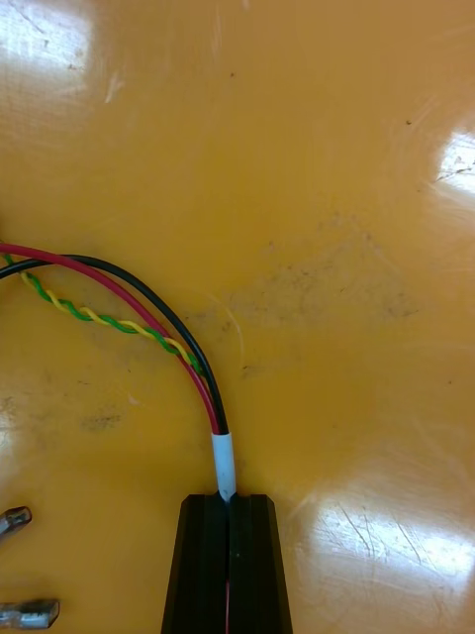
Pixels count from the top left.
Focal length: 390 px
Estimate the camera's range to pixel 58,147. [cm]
Approximately 8.0 cm
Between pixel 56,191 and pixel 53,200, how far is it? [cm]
Approximately 0.2 cm
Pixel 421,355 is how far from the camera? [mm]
Approximately 91 mm
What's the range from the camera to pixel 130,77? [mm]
Approximately 77 mm
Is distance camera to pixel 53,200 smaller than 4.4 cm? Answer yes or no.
No
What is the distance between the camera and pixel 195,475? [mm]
Approximately 99 mm
